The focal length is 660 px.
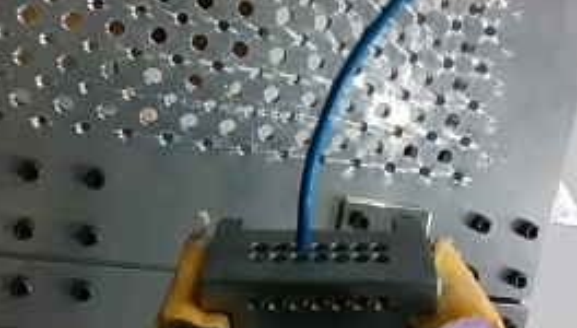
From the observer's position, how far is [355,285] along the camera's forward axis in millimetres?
111

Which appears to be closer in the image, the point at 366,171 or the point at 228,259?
the point at 228,259

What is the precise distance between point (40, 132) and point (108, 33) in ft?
0.19

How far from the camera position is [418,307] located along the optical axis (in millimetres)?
112

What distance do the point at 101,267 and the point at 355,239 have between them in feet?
0.83

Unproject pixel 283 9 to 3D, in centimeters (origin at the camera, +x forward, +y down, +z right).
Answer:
(33.2, -7.7, -0.3)

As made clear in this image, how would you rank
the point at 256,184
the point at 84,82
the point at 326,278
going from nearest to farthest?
the point at 326,278, the point at 84,82, the point at 256,184

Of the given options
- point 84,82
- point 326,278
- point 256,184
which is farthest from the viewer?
point 256,184

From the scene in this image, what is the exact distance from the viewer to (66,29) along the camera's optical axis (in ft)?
1.05

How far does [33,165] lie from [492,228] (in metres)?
0.25

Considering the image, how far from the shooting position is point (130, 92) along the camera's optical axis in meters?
0.33

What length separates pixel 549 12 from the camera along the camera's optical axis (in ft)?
1.15

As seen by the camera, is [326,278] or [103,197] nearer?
[326,278]

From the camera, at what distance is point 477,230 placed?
1.210 ft

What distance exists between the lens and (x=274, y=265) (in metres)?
0.12

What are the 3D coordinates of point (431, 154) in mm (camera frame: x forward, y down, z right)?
(359, -5, 79)

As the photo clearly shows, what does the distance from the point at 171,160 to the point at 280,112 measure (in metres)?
0.06

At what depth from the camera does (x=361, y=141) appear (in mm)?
351

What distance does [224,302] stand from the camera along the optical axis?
0.11 m

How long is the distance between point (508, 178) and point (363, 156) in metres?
0.09

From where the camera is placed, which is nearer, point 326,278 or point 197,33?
point 326,278

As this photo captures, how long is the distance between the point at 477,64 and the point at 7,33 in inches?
9.33

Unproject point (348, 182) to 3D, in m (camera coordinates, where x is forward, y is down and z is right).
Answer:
(0.355, 0.010, 0.033)
